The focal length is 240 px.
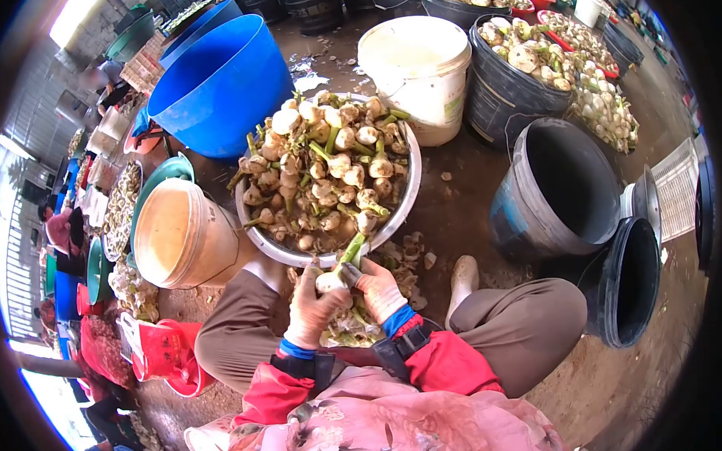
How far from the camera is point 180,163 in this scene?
84.0cm

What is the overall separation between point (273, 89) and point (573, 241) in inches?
36.70

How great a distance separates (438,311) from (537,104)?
2.147ft

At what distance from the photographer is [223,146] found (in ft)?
2.500

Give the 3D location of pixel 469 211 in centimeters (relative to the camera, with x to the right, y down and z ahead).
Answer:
(35.9, -4.6, 73.2)

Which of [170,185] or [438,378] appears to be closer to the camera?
[438,378]

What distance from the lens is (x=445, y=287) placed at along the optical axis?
2.233 ft

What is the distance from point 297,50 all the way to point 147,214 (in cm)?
144.4

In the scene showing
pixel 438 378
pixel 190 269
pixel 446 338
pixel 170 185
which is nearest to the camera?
pixel 438 378

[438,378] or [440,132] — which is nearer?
[438,378]

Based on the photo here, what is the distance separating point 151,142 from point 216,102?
1.168m

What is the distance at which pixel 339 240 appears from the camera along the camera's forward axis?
0.610m

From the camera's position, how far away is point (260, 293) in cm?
56.4

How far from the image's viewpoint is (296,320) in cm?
35.2

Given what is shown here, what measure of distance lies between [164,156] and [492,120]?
6.441 ft

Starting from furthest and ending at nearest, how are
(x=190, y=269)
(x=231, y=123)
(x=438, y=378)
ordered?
(x=231, y=123), (x=190, y=269), (x=438, y=378)

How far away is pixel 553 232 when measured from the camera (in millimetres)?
353

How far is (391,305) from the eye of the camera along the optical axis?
358mm

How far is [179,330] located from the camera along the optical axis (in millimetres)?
509

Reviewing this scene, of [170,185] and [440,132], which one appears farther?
[440,132]

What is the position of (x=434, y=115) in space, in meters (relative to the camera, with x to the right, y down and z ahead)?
(0.217, -0.322, 0.621)

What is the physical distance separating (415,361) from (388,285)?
0.132 meters

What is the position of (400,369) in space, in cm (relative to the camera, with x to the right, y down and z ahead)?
(6.3, 22.7, 32.2)
